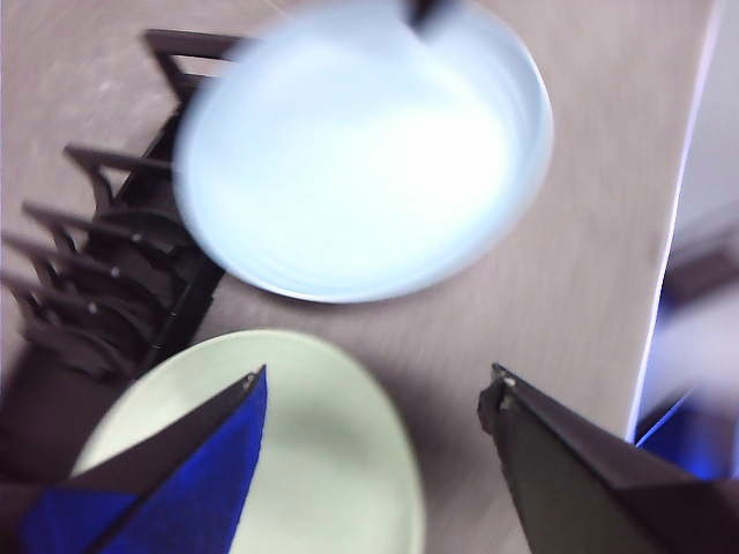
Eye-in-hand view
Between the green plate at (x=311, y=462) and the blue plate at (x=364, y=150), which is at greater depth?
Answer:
the blue plate
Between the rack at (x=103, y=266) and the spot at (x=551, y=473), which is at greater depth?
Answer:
the rack at (x=103, y=266)
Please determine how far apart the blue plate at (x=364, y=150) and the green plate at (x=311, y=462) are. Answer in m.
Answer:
0.195 m
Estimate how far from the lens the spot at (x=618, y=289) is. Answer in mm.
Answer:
295 mm
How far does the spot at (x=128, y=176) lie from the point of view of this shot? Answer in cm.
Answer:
38.3 cm
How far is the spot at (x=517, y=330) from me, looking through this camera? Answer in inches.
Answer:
11.8 in
